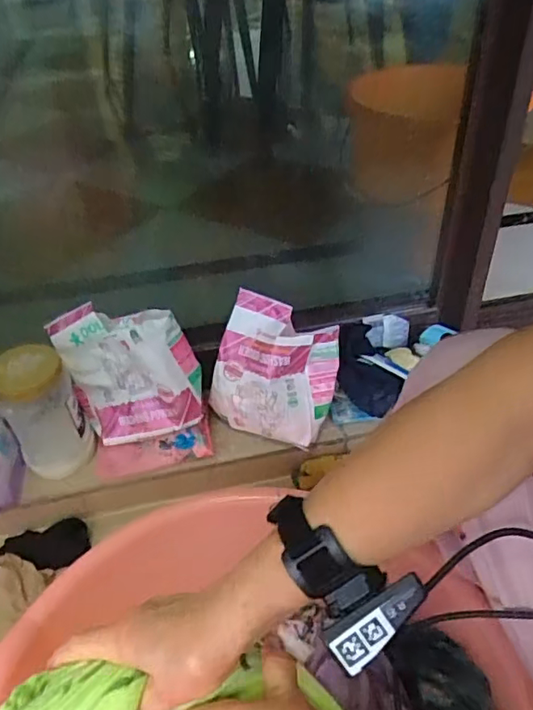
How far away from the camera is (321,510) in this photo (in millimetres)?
331

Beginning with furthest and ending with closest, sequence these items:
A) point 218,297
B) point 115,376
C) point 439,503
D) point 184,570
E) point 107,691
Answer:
point 218,297, point 115,376, point 184,570, point 107,691, point 439,503

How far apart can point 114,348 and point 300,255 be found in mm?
524

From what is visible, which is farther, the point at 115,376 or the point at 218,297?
the point at 218,297

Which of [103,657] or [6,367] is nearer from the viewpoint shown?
[103,657]

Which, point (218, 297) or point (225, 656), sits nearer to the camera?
point (225, 656)

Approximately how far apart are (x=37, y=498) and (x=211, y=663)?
0.54m

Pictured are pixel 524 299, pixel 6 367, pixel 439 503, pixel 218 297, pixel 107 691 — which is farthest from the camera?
pixel 218 297

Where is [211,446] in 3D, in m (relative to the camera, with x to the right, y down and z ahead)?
(-0.080, 0.134, 0.811)

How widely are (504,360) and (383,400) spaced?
1.682 ft

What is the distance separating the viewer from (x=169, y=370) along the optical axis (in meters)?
0.75

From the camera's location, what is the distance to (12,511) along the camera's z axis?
0.78 m

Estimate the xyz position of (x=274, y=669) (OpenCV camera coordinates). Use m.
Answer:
(0.005, 0.207, 0.360)

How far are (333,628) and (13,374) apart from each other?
0.54 m

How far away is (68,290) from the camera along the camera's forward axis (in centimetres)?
115.6

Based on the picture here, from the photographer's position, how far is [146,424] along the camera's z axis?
80.3 centimetres

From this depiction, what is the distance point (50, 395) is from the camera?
76.5cm

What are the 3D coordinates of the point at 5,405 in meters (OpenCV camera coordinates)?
(-0.331, 0.064, 0.709)

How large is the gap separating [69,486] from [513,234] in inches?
42.52

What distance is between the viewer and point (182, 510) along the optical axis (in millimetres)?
610

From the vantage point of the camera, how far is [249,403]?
2.576ft

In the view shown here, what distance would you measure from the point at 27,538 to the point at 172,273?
59.7 centimetres

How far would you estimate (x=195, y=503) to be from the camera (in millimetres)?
613
